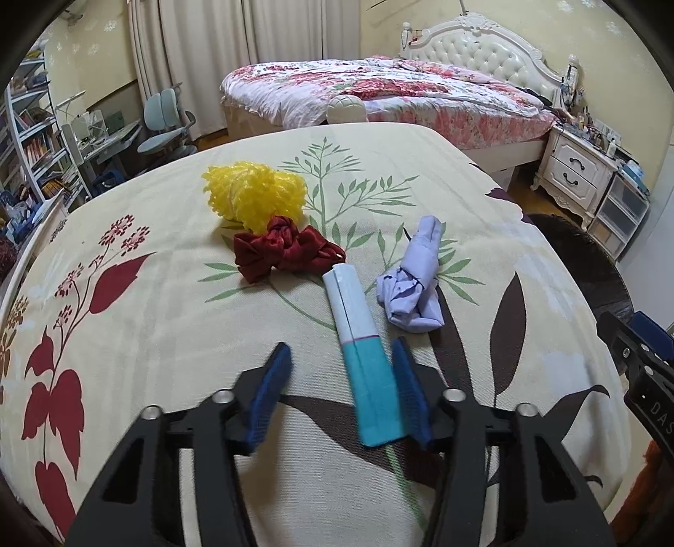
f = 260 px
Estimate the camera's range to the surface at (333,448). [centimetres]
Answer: Its depth is about 9.7 cm.
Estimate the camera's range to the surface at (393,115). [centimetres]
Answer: Its depth is about 57.9 cm.
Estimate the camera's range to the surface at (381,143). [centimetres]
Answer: Its depth is about 29.3 cm.
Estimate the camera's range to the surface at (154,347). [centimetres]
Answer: Its depth is about 12.7 cm.
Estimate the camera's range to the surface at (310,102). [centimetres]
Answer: Its depth is about 53.5 cm.
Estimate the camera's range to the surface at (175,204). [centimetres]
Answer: Its depth is about 23.0 cm.
